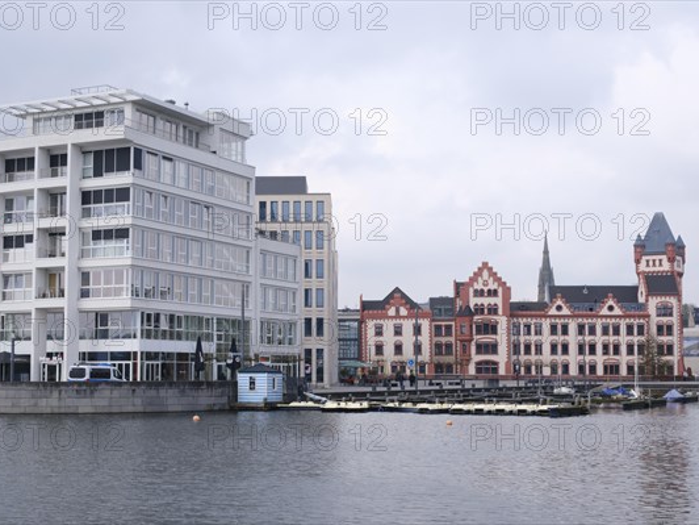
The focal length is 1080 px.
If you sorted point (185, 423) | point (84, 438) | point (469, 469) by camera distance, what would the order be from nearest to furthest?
point (469, 469) → point (84, 438) → point (185, 423)

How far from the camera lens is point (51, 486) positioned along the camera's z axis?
39.0m

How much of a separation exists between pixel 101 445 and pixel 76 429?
954 cm

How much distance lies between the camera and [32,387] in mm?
72743

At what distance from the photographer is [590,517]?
112ft

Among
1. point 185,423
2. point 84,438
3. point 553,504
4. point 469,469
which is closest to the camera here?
point 553,504

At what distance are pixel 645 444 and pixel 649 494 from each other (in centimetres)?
2296

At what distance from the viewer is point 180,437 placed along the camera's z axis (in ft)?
192

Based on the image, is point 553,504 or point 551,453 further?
point 551,453

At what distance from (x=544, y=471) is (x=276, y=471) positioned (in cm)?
1148

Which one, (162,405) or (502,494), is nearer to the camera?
(502,494)

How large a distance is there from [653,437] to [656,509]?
32.7 m

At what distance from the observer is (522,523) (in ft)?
108

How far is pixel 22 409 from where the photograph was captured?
72.7 metres

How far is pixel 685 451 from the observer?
187ft

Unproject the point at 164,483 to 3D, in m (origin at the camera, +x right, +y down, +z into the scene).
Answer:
(-6.90, 8.26, 40.23)

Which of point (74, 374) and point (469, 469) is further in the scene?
point (74, 374)

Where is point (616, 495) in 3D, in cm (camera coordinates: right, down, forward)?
(963, 838, 3896)

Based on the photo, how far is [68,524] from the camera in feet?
104

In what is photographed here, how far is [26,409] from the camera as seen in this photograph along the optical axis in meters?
72.7

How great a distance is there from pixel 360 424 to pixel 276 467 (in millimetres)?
28099

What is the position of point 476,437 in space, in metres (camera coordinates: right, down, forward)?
(7.53, 10.38, 64.10)

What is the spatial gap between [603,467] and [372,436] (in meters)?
18.5
